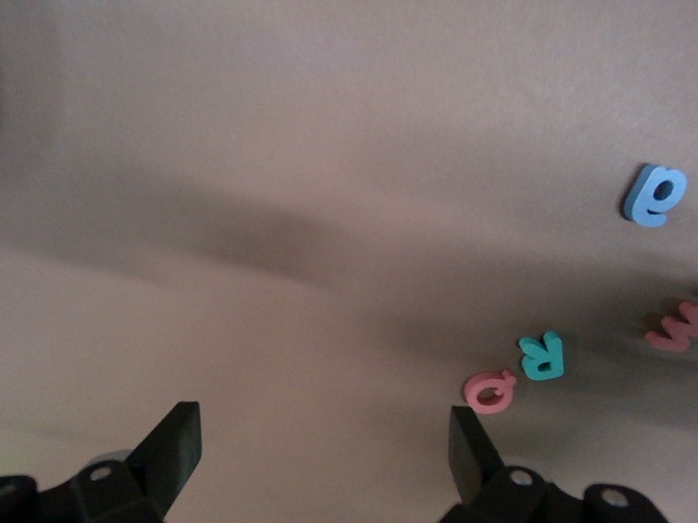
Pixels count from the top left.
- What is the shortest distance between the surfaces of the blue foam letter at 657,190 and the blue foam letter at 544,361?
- 0.083 metres
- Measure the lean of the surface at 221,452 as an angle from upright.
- 90 degrees
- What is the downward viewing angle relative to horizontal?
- 65 degrees
